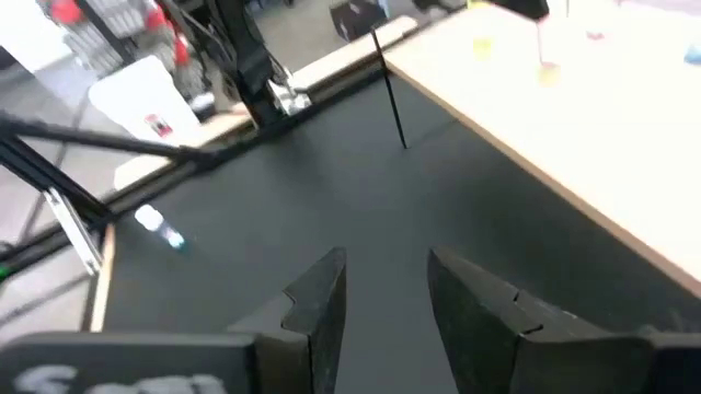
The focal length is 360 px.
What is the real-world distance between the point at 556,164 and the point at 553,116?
51 millimetres

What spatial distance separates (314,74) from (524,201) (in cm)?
50.7

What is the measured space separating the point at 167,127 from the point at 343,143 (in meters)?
2.002

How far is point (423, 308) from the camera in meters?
0.356

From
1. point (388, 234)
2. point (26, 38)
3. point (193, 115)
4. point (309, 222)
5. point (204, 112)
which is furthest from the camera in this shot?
point (26, 38)

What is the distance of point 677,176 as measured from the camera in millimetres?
205

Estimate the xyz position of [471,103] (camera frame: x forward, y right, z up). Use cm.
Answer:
(31.0, 10.5, 8.4)

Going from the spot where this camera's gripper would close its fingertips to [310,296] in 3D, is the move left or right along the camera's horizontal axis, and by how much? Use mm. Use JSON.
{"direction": "left", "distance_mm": 19}

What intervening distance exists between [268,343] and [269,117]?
0.644 m

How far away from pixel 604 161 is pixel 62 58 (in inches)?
228.58

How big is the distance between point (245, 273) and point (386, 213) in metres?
0.197

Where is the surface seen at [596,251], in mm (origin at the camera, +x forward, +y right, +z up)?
(338, 236, -50)

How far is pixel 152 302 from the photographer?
47.8 centimetres

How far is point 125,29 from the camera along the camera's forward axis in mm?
2111

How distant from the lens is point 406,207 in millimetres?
447

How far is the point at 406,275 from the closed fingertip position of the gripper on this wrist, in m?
0.288

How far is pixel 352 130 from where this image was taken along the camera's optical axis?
1.931ft

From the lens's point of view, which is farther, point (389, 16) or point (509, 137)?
point (389, 16)

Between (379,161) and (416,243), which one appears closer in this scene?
(416,243)

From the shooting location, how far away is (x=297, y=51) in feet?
9.787

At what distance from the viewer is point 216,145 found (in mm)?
652

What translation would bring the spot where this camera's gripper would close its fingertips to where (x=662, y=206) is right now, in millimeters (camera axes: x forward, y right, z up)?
(88, 164, 14)

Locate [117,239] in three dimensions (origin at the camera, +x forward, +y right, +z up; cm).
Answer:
(60.0, -40.0, -6.9)

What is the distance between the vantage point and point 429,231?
16.25 inches

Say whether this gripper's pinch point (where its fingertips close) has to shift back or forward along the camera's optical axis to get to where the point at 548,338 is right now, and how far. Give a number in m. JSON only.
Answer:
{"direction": "back", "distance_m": 0.055}

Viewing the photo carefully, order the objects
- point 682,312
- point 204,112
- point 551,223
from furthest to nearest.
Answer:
point 204,112
point 551,223
point 682,312

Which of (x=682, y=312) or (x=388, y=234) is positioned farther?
(x=388, y=234)
